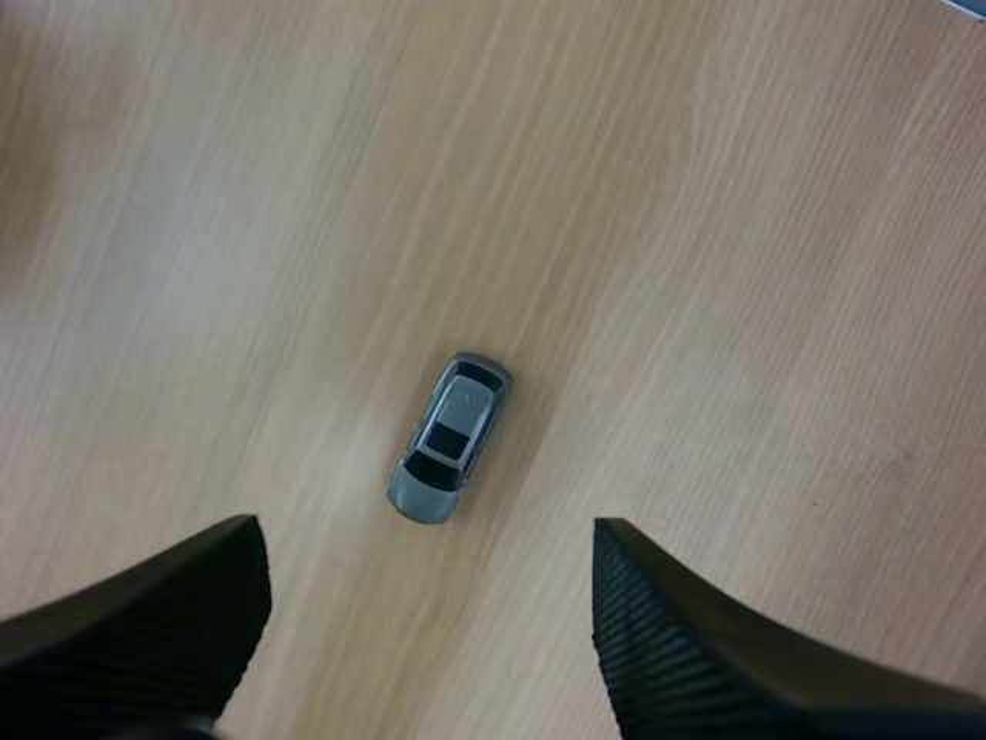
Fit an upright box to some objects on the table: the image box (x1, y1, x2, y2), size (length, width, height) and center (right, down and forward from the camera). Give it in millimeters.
1. gray toy car: [388, 353, 513, 524], [66, 26, 21], [-17, 26, 228] mm

